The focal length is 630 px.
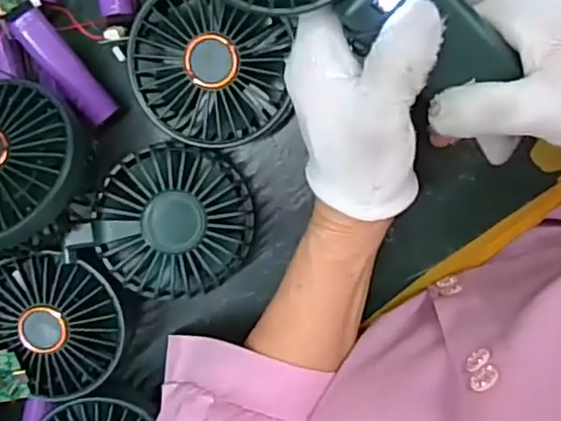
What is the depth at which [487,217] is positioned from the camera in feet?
1.205

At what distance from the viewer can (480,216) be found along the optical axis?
1.204ft

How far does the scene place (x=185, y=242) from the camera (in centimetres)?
33.1

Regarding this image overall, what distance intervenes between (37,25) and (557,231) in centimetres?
32.4

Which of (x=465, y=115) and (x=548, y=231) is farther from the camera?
(x=548, y=231)

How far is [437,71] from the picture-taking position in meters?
0.290

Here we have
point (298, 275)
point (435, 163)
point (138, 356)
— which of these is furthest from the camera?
point (138, 356)

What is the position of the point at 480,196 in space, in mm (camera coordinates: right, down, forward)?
(117, -8, 365)

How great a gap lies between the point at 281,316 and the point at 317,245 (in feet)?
0.148

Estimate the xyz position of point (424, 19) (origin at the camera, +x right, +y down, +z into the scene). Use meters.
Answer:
(0.060, -0.080, 0.261)

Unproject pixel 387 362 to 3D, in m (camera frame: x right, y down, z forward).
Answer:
(0.054, 0.077, 0.316)

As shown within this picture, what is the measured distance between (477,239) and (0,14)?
29.0 cm

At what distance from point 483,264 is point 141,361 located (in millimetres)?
222

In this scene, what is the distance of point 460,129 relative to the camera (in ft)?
0.955

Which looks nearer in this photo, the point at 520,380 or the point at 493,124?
the point at 520,380

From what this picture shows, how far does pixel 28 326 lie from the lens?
0.349 m

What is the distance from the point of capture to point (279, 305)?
332 millimetres

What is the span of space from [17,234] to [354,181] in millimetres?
160

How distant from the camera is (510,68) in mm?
294

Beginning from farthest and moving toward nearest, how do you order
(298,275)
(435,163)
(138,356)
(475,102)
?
(138,356), (435,163), (298,275), (475,102)

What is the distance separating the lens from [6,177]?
1.003 ft

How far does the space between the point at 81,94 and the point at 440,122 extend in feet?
0.623

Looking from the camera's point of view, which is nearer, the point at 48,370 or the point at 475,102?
the point at 475,102
